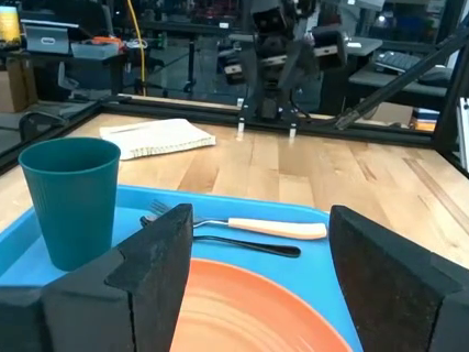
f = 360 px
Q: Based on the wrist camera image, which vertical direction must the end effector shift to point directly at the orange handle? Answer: To line up on the orange handle, the camera view shows the gripper should go down.
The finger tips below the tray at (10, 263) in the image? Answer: No.
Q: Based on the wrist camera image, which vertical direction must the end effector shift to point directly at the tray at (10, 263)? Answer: To line up on the tray, the camera view shows the gripper should go down.
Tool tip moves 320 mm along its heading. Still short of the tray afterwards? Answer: No
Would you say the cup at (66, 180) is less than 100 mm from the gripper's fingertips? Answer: No
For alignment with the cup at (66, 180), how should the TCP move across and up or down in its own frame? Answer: To center the cup at (66, 180) on the tool axis, the gripper moves 140 mm to the left and 60 mm down.
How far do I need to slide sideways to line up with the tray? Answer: With respect to the gripper tips, the lateral displacement of the tray is 209 mm to the left.
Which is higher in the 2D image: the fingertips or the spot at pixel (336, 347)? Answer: The fingertips are higher in the 2D image.
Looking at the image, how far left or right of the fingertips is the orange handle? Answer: Compared with the fingertips, the orange handle sits off to the side by 59 mm to the right.
